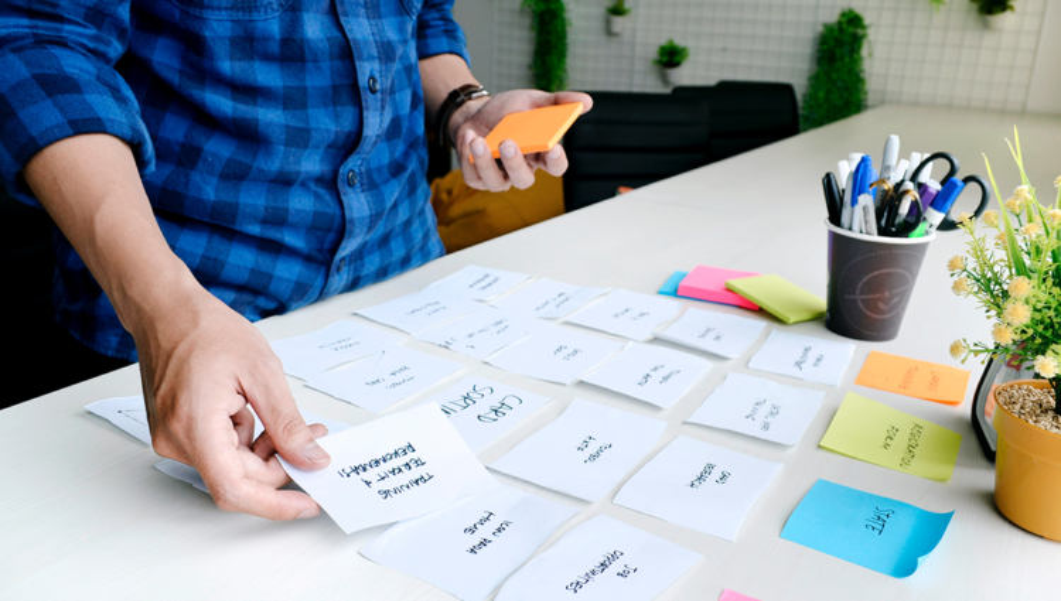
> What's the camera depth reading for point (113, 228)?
The camera sees point (113, 228) at a depth of 0.576 m.
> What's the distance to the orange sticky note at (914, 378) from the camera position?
The depth at the orange sticky note at (914, 378) is 0.684 m.
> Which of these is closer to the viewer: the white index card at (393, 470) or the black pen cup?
In this photo, of the white index card at (393, 470) and the black pen cup, the one closer to the camera is the white index card.
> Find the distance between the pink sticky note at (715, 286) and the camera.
The depth of the pink sticky note at (715, 286) is 0.837 m.
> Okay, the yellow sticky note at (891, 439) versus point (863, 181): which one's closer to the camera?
In the comparison between the yellow sticky note at (891, 439) and point (863, 181), the closer to the camera is the yellow sticky note at (891, 439).
